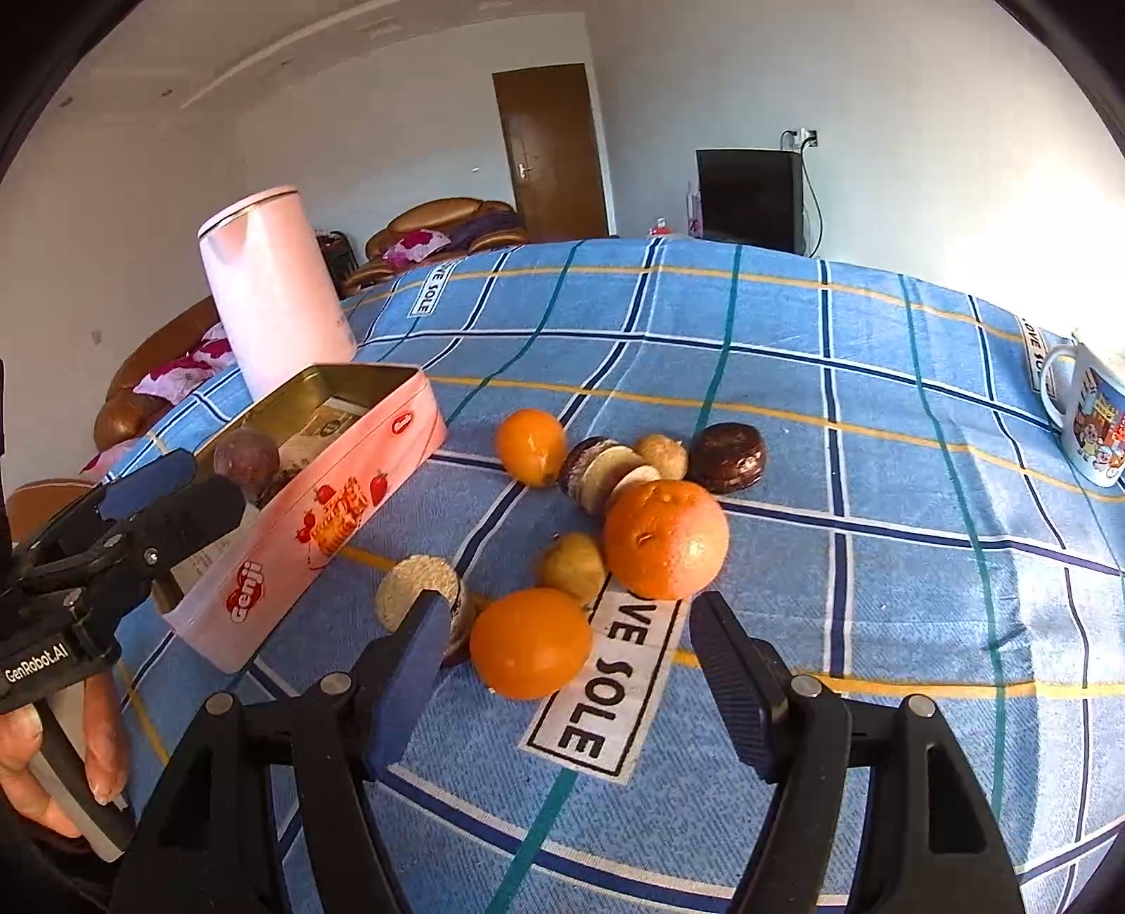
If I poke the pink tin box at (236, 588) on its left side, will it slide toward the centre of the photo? yes
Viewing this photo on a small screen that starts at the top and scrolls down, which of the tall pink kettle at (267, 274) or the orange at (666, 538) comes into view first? the tall pink kettle
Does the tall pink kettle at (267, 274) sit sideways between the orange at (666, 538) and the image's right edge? no
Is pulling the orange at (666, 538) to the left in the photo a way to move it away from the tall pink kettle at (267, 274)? no
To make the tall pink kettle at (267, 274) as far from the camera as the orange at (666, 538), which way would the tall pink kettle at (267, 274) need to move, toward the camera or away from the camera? toward the camera
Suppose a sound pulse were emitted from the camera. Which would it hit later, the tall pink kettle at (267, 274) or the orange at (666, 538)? the tall pink kettle
